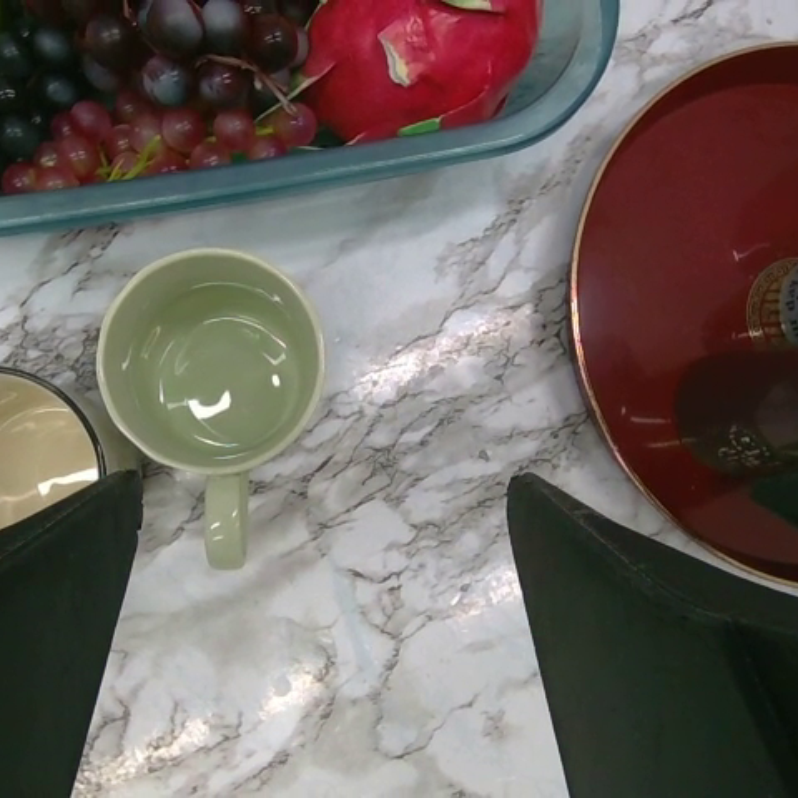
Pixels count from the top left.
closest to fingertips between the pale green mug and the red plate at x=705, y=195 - The pale green mug
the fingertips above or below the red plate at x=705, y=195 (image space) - Below
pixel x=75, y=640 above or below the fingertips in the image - Below
